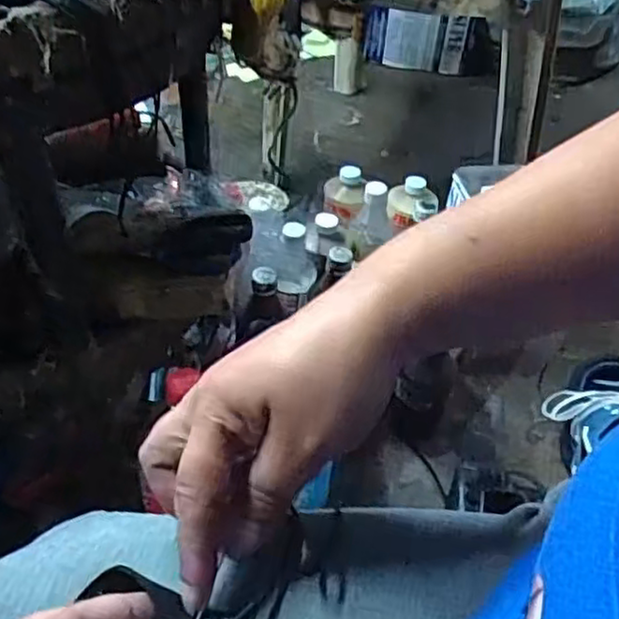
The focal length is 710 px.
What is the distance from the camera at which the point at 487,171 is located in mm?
908

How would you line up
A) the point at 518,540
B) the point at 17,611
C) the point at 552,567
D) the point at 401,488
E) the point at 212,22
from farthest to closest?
the point at 401,488
the point at 212,22
the point at 518,540
the point at 17,611
the point at 552,567

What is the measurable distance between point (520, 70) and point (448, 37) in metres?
0.490

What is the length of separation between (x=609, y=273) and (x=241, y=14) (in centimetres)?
37.2

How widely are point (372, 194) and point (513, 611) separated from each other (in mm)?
734

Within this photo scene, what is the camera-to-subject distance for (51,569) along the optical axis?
30.1 centimetres

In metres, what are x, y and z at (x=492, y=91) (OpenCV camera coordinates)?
(0.376, -0.448, 1.453)

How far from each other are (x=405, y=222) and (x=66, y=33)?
681 millimetres

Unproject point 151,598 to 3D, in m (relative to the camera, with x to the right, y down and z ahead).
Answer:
(-0.061, 0.111, 0.271)

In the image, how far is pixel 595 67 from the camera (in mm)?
1524

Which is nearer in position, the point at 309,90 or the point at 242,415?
the point at 242,415

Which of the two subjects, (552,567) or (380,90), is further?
(380,90)

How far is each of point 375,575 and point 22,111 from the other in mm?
325

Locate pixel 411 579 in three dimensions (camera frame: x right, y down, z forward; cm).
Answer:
(4.3, 11.4, 29.6)

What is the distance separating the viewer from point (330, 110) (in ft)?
4.615

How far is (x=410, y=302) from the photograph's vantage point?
28.0cm

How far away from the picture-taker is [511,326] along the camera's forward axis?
12.38 inches

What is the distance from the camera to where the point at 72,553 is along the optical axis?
30.9 centimetres

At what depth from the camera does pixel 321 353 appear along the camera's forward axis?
0.270 meters

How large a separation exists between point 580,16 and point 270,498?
151.6cm

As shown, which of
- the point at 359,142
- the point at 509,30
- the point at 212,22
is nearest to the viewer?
the point at 212,22

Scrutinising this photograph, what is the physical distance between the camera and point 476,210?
0.958 ft

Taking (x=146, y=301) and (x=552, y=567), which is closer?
(x=552, y=567)
